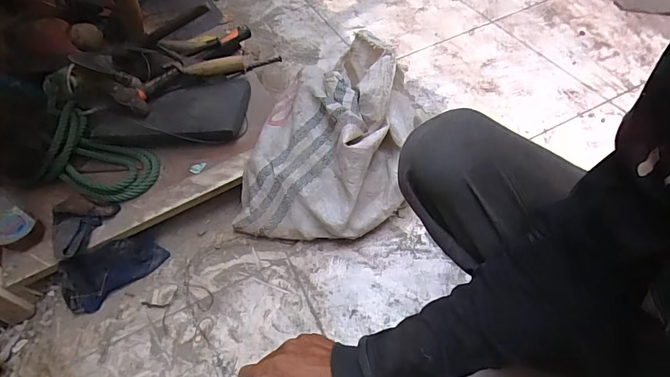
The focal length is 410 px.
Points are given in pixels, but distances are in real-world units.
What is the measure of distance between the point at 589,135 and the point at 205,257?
813 millimetres

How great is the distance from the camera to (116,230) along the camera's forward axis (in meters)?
0.733

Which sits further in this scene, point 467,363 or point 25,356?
point 25,356

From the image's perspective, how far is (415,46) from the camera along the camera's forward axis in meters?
1.080

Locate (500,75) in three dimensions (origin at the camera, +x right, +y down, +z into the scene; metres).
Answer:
(0.409, -0.279, 0.983)

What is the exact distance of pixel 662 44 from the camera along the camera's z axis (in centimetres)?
97.1

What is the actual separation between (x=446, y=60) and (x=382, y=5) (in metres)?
0.324

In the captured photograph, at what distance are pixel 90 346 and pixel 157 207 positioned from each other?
244mm

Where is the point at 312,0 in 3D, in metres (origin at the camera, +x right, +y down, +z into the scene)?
(-0.072, -0.598, 1.275)

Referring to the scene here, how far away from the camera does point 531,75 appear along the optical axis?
0.962 meters

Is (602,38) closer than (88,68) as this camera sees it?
No

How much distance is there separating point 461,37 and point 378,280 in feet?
2.374

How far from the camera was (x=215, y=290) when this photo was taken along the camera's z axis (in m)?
0.730

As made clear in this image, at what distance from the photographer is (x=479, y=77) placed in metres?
0.987

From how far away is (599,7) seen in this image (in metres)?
1.090

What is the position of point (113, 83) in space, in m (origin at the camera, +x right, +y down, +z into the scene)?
(-0.456, -0.217, 0.848)

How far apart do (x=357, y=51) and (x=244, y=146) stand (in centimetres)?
29.3

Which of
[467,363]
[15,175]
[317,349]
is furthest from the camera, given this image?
[15,175]

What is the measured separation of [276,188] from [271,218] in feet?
0.188

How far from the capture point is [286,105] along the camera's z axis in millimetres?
808

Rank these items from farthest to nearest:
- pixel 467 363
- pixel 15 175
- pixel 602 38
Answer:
pixel 602 38
pixel 15 175
pixel 467 363

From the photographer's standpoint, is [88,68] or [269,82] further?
[269,82]

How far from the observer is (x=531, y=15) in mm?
1106
